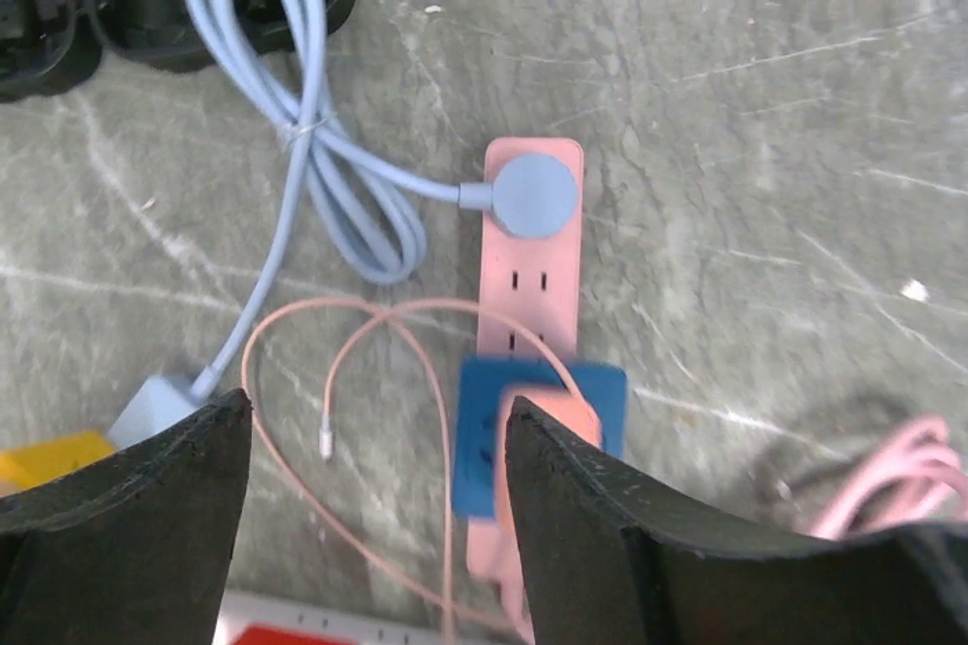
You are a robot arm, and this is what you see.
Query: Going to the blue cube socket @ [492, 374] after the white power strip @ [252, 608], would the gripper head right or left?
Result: right
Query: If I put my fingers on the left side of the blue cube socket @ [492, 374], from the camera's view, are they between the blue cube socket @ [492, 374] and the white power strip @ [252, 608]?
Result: yes
